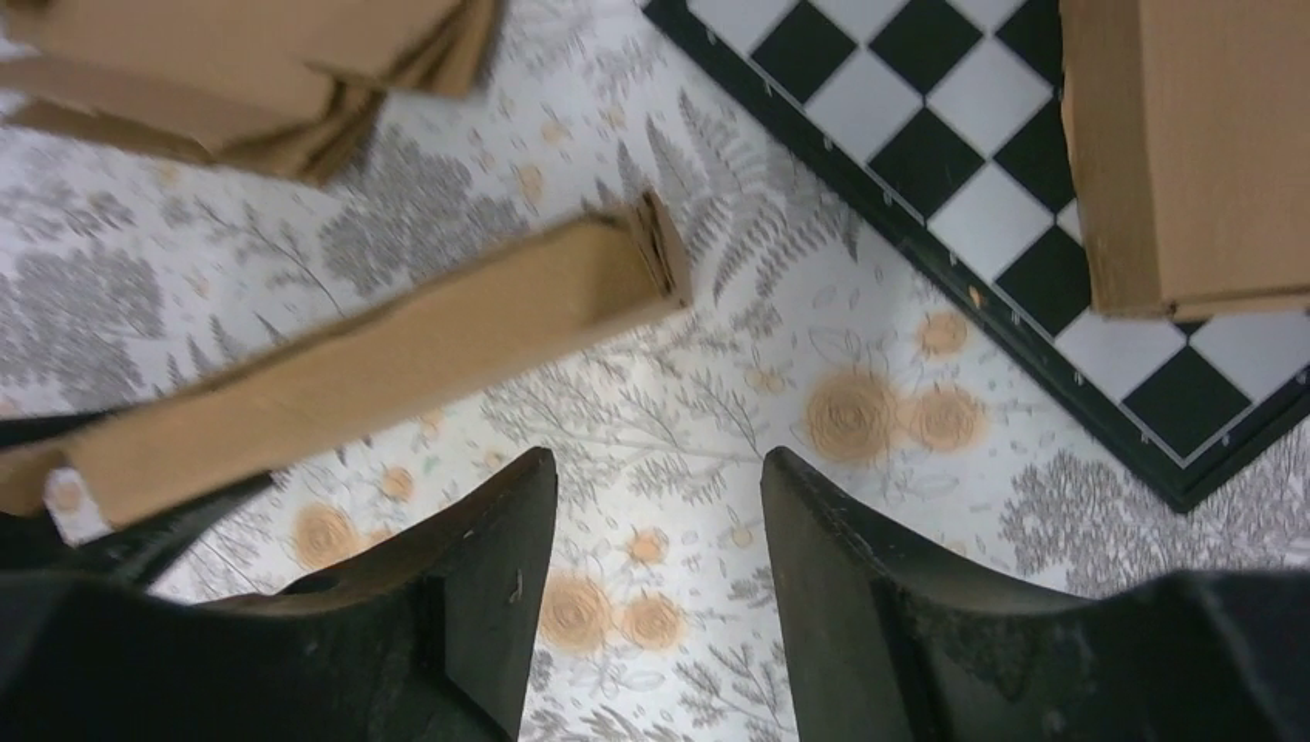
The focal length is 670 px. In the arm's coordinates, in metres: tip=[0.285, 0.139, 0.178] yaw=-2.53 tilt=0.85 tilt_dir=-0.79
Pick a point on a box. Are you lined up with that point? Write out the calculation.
Box: pixel (580, 282)
Going straight down, the gripper lands at: (733, 402)
Gap right in the image ≈ -0.026 m
Gap up in the image ≈ 0.044 m
Image right, in the arm's axes = (cos(yaw), sin(yaw)) = (cos(-2.53), sin(-2.53)) = (-0.819, -0.574)
Image up, in the arm's axes = (-sin(yaw), cos(yaw)) = (0.574, -0.819)
Move = gap right × image right + gap up × image up = -0.026 × (-0.819, -0.574) + 0.044 × (0.574, -0.819) = (0.047, -0.021) m
New position = tip + move = (0.285, 0.139) + (0.047, -0.021) = (0.332, 0.118) m
Distance to move = √(0.047² + (-0.021)²) = 0.051 m
Lined up (within 0.02 m)? 0.051 ≥ 0.02, so no
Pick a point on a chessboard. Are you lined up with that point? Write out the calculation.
Chessboard: pixel (902, 88)
Going straight down, the gripper lands at: (733, 402)
Gap right in the image ≈ 0.074 m
Gap up in the image ≈ 0.135 m
Image right, in the arm's axes = (cos(yaw), sin(yaw)) = (cos(-2.53), sin(-2.53)) = (-0.819, -0.574)
Image up, in the arm's axes = (-sin(yaw), cos(yaw)) = (0.574, -0.819)
Move = gap right × image right + gap up × image up = 0.074 × (-0.819, -0.574) + 0.135 × (0.574, -0.819) = (0.017, -0.153) m
New position = tip + move = (0.285, 0.139) + (0.017, -0.153) = (0.302, -0.014) m
Distance to move = √(0.017² + (-0.153)²) = 0.154 m
Lined up (within 0.02 m)? 0.154 ≥ 0.02, so no
